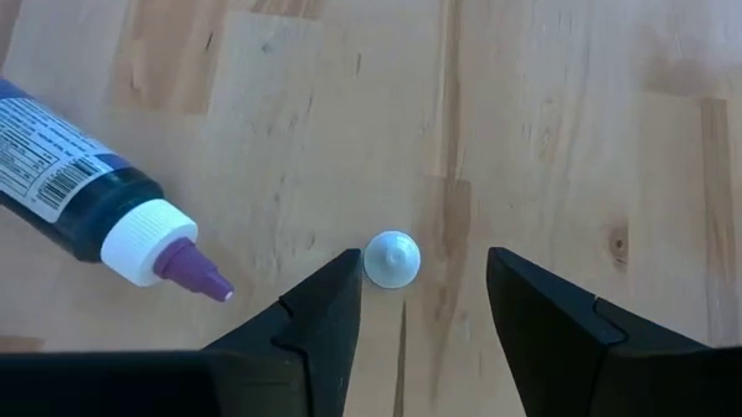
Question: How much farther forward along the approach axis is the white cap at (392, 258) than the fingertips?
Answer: About 3.3 centimeters

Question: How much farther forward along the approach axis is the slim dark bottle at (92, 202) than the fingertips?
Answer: About 2.1 centimeters

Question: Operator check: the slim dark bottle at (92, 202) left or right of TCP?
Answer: Left

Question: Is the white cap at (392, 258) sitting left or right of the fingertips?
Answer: Left

